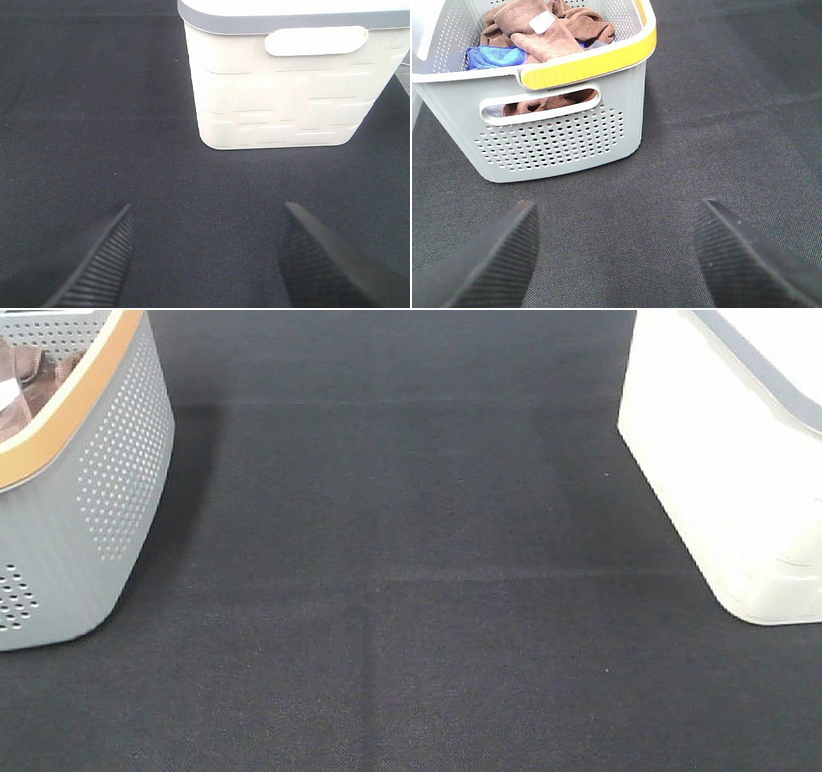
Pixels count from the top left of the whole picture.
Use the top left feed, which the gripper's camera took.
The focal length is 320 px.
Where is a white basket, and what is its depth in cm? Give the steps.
Pixel: (288, 83)
Opposite edges: (191, 75), (393, 75)
Size in the image = 393 - 191 = 202 px
True size ~ 21.2 cm
Depth = focal length * true size / size in the image = 320 * 21.2 / 202 = 33.6 cm
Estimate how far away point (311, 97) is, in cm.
36.0
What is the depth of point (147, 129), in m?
0.47
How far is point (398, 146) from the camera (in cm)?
45.6
